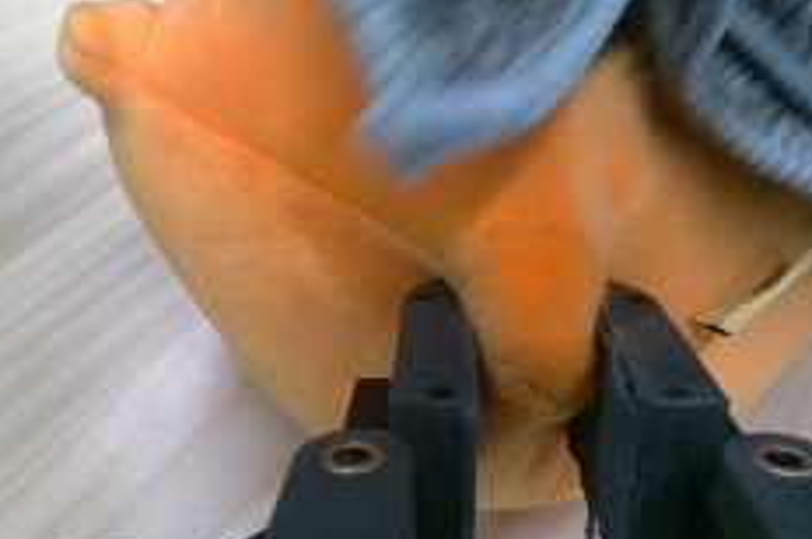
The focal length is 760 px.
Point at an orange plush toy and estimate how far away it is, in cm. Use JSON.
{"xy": [610, 197], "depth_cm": 10.8}
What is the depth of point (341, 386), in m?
0.116
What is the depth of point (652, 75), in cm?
11.2
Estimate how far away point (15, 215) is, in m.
0.204
